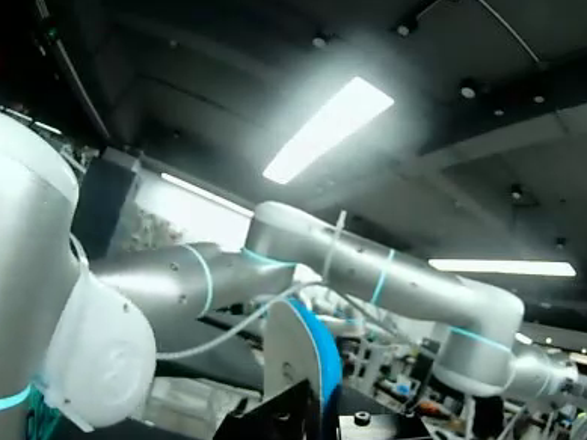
The depth of the surface at column 231, row 157 is 4.5 m.
Comparing the surface at column 116, row 430 with the surface at column 305, row 151, the object at greater depth is the surface at column 305, row 151.
A string stretched from the surface at column 231, row 157 to the surface at column 116, row 430 would measure 4.3 m.
As far as I can tell, the surface at column 373, row 101 is 1.9 m from the camera.
